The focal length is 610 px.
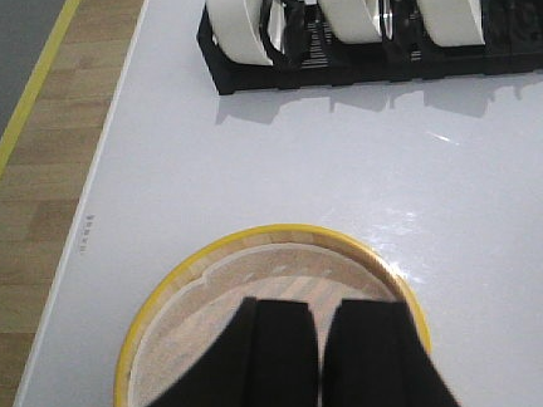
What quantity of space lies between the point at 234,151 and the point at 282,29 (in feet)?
0.50

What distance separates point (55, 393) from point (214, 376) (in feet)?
1.56

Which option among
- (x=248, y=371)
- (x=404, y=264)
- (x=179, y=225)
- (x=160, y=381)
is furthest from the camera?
(x=179, y=225)

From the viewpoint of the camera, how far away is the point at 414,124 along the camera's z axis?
0.59 m

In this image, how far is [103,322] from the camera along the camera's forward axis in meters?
0.55

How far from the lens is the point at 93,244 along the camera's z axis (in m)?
0.60

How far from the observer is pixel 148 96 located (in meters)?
0.70

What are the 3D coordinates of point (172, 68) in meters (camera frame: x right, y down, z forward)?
(-0.112, -0.155, 0.720)

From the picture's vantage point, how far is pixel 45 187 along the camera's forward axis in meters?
1.81

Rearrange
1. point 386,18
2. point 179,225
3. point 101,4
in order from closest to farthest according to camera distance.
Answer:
1. point 179,225
2. point 386,18
3. point 101,4

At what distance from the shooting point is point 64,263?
0.59m

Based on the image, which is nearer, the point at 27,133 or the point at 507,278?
the point at 507,278

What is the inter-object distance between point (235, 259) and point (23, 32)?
188.4cm

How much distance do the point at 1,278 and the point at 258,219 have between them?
1.29 m

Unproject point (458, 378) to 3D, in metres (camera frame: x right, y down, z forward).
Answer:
(0.137, 0.129, 0.445)

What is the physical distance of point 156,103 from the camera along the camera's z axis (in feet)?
2.27

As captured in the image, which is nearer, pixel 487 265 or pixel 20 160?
pixel 487 265

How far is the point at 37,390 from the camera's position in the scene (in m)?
0.52

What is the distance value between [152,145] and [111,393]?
0.26 meters

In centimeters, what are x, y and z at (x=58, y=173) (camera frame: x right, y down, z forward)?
(-60.8, -8.5, 183.7)

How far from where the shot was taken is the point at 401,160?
1.883ft

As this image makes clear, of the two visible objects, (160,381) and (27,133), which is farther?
(27,133)

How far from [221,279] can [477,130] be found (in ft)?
0.91
